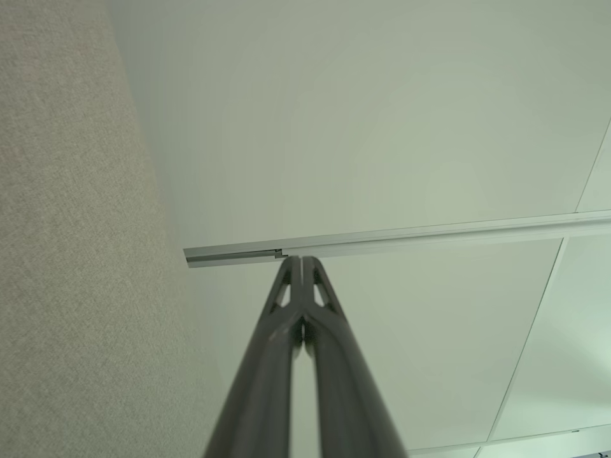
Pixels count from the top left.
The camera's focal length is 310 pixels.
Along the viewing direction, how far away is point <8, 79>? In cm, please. The depth is 17.0 cm.
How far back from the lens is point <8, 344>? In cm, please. Estimated at 14.8 cm.
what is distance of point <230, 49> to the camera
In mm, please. 579 mm, roughly.
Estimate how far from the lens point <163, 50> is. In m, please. About 0.569 m from the camera.
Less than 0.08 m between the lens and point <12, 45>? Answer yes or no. No.
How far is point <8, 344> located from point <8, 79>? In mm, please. Approximately 145 mm.
